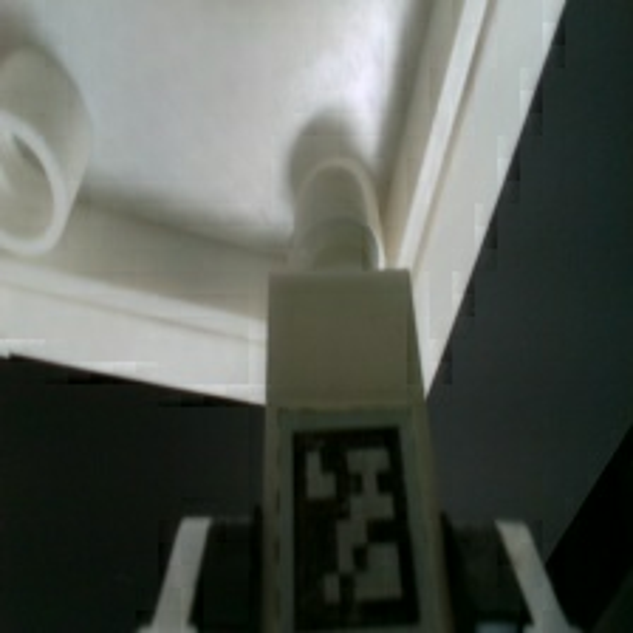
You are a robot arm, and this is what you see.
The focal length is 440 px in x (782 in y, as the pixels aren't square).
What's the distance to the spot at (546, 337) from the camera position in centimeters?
23.0

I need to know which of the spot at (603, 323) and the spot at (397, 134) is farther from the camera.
spot at (603, 323)

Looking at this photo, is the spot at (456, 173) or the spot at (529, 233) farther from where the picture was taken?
spot at (529, 233)

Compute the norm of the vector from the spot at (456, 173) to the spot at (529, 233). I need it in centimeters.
6.8

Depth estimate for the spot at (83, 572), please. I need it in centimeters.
28.3

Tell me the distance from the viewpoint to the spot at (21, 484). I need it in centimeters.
24.7

